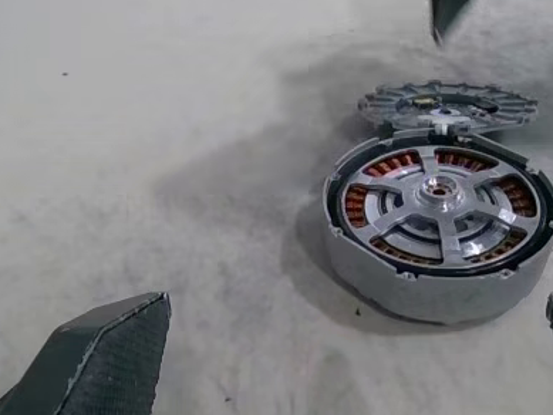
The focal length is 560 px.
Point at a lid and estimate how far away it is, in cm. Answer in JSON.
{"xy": [449, 105], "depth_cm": 28.7}
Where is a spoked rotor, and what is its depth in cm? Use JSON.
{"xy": [437, 199], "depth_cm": 21.4}
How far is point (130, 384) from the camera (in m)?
0.083
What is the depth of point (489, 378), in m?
0.190
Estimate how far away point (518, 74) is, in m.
0.329
